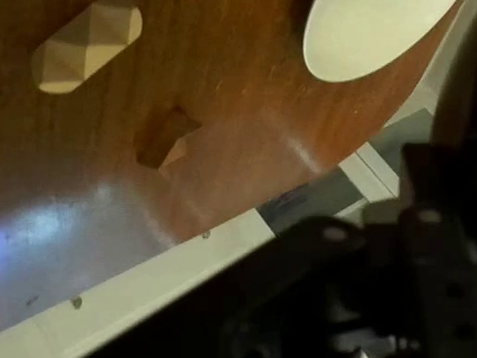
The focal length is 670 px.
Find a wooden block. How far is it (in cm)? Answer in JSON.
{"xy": [105, 28], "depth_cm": 40.5}
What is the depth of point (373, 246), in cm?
12.5
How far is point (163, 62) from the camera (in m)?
0.496
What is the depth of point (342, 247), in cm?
11.6
